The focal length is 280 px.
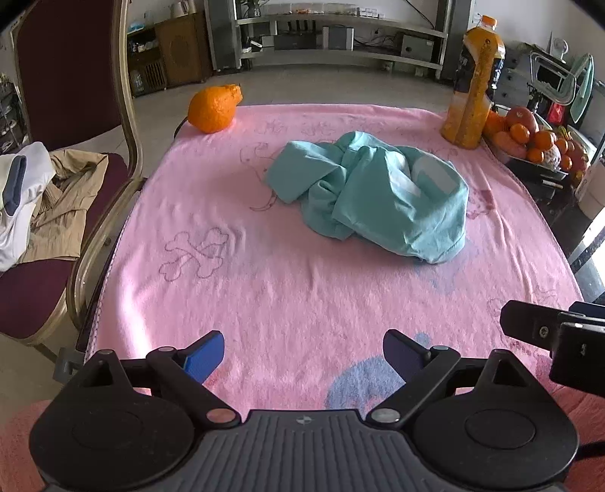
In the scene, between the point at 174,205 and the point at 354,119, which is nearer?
the point at 174,205

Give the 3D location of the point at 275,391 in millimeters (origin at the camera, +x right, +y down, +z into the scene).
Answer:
(-27, 110, 232)

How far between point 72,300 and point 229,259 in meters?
0.234

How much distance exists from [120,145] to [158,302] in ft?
5.105

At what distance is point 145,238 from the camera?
1.102ft

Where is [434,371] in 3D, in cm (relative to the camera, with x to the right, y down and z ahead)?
(4.1, 3.3, 7.9)

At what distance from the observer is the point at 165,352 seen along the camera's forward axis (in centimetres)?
9.2

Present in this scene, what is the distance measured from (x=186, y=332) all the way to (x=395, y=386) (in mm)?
209

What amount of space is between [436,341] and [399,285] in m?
0.073

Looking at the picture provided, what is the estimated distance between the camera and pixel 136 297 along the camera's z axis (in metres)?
0.285

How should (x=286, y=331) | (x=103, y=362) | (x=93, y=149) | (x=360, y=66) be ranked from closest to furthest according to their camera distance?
(x=103, y=362) → (x=286, y=331) → (x=93, y=149) → (x=360, y=66)

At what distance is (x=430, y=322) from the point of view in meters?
0.268

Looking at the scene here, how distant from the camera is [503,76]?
1.411 meters

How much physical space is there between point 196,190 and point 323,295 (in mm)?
251

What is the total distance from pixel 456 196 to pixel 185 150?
1.506ft

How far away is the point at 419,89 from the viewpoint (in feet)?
5.464

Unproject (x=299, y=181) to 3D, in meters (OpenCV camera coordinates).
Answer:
(-0.007, -0.109, 0.349)

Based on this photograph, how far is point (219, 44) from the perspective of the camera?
1623 mm

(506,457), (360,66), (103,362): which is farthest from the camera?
(360,66)

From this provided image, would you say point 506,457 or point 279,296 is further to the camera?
point 279,296

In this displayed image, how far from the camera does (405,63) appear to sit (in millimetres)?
1797

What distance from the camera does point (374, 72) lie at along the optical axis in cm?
184.2
